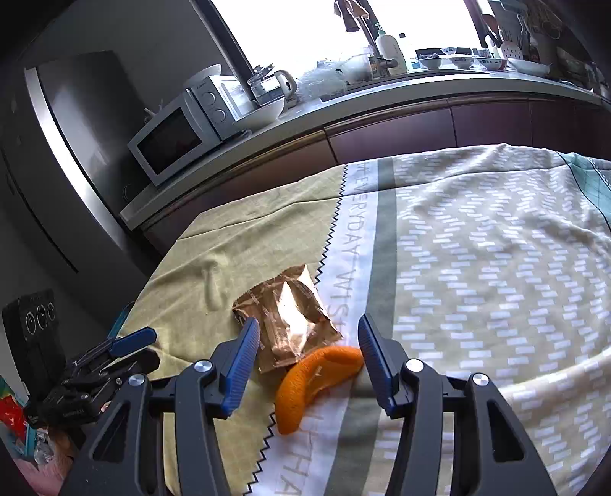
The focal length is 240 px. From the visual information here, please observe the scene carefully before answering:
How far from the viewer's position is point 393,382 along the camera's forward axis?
0.232 ft

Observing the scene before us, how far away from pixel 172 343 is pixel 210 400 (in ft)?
0.723

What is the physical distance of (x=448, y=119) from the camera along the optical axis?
1.423ft

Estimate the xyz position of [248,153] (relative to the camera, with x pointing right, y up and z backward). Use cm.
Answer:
(-14.7, 28.1, -53.1)

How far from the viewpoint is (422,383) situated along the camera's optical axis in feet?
0.216

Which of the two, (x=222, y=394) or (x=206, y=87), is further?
(x=206, y=87)

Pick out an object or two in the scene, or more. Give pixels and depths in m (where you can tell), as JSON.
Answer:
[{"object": "microwave", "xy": [172, 145], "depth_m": 0.680}, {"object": "grey-white patterned cloth", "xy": [497, 267], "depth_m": 0.141}, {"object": "crumpled brown wrapper", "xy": [286, 324], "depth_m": 0.176}, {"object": "dark fridge", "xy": [76, 134]}]

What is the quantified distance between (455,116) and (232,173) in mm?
613

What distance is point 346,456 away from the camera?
0.104 metres

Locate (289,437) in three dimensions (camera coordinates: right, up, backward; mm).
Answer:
(-12, -115, -125)

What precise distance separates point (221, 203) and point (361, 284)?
56.9cm

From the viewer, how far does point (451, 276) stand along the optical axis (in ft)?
0.518

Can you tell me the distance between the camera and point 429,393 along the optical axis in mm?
61

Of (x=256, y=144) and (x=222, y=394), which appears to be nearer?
(x=222, y=394)

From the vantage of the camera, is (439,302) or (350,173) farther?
(350,173)

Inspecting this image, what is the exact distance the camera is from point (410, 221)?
0.700 ft

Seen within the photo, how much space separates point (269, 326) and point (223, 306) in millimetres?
87

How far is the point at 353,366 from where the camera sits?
0.441 ft
